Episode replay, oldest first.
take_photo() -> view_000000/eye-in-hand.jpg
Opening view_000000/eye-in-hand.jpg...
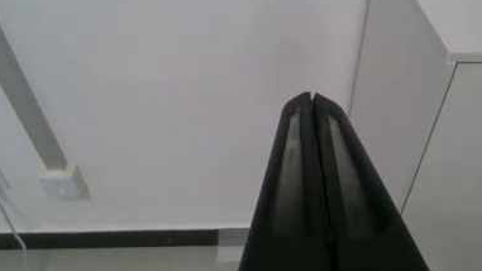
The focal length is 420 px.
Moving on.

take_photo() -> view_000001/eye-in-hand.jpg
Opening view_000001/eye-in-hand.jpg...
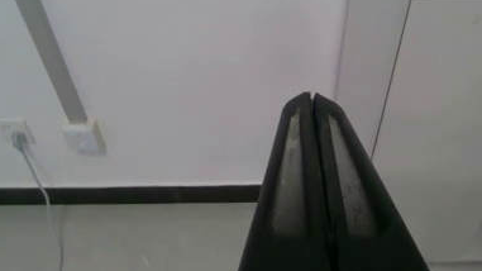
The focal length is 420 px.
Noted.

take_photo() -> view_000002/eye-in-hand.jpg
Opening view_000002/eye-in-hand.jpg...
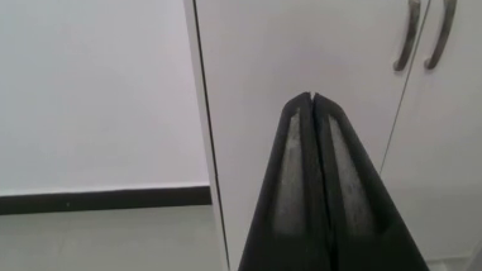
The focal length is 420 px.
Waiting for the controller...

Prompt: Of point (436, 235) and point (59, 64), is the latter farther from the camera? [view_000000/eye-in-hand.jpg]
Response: Yes.

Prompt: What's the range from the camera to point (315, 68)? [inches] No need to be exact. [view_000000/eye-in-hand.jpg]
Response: Around 24 inches.

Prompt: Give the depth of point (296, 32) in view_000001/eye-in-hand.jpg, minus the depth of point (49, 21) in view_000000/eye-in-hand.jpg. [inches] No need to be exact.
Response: 5 inches.

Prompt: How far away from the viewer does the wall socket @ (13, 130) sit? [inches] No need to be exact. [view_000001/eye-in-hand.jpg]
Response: Around 36 inches.

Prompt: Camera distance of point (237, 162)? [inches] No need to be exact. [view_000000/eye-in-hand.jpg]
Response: Around 30 inches.

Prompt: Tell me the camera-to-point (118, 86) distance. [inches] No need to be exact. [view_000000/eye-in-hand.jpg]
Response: Around 26 inches.

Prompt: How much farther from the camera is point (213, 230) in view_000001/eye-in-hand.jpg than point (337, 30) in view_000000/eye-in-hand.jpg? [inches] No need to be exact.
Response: 17 inches.

